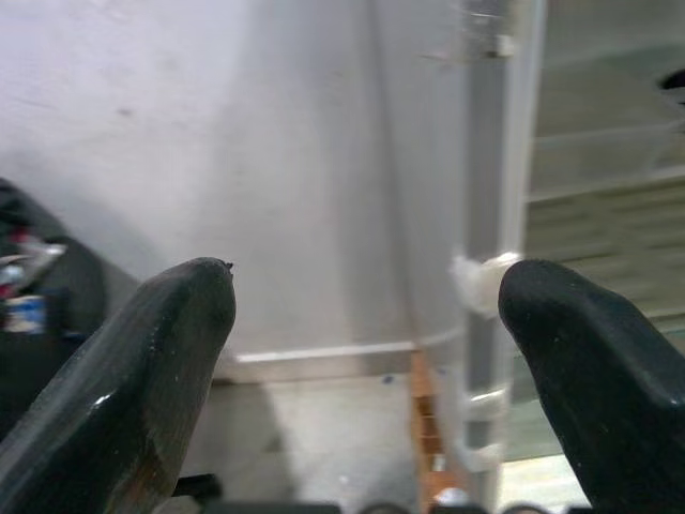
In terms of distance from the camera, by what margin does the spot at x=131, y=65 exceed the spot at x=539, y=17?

roughly 44.2 cm

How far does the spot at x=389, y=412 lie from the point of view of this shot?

roughly 89.1 cm

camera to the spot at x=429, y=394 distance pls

roughly 71.1 cm

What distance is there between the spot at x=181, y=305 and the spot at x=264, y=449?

roughly 89.1 cm

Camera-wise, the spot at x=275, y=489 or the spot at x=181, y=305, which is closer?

the spot at x=181, y=305

